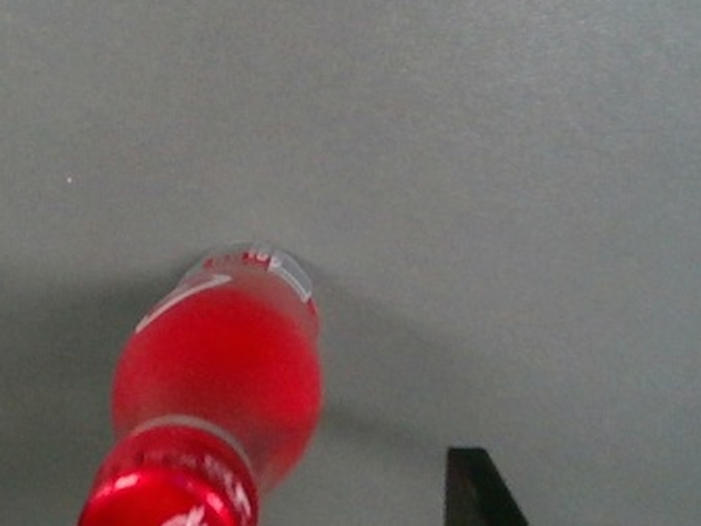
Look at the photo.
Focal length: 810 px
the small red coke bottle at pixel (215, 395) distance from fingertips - 1.4 cm.
